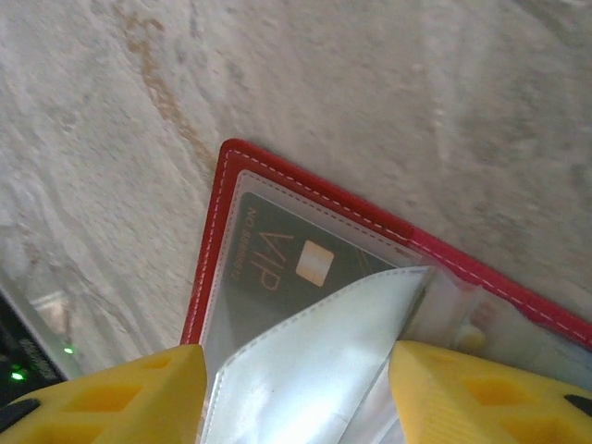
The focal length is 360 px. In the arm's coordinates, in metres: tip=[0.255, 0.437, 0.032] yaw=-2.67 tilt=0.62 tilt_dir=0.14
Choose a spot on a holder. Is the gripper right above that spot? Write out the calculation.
Holder: pixel (208, 269)
Spot straight below the gripper: (318, 342)
Error right in the picture ≈ -0.050 m
Error up in the picture ≈ 0.009 m
Picture right, in the arm's axes = (cos(yaw), sin(yaw)) = (cos(-2.67), sin(-2.67)) = (-0.891, -0.454)
Picture up, in the arm's axes = (-sin(yaw), cos(yaw)) = (0.454, -0.891)
Move = error right × picture right + error up × picture up = -0.050 × (-0.891, -0.454) + 0.009 × (0.454, -0.891) = (0.049, 0.015) m
Goal = tip + move = (0.255, 0.437) + (0.049, 0.015) = (0.304, 0.452) m
Distance to move = √(0.049² + 0.015²) = 0.051 m
Lined up (within 0.02 m)? 0.051 ≥ 0.02, so no
